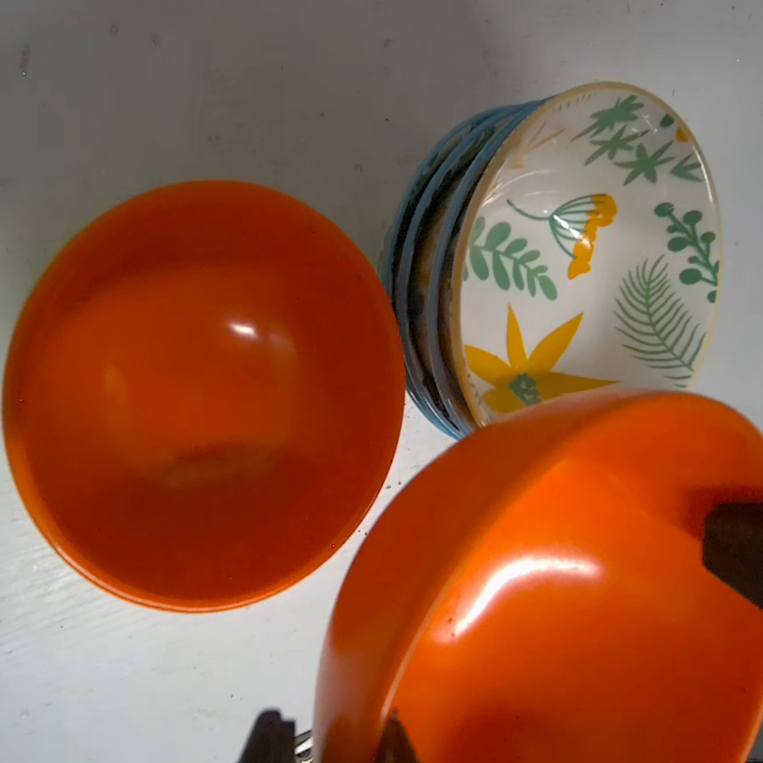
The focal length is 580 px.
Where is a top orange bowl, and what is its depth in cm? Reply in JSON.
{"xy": [201, 389], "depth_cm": 20.4}
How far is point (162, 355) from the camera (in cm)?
19.5
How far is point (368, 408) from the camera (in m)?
0.189
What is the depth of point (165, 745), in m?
0.259
